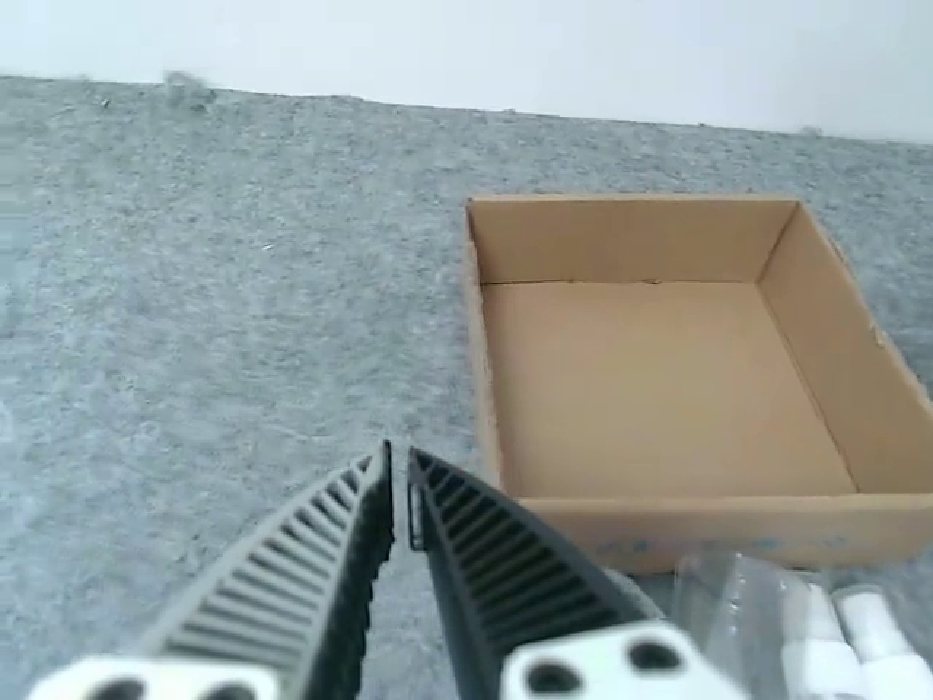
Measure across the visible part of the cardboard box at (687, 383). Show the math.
Physical span ≈ 16.1 cm
Edge pixels: (477, 383), (919, 383)
Apparent span = 919 - 477 = 442 px
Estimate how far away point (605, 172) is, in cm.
40.6
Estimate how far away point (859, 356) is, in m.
0.266
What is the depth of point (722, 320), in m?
0.328
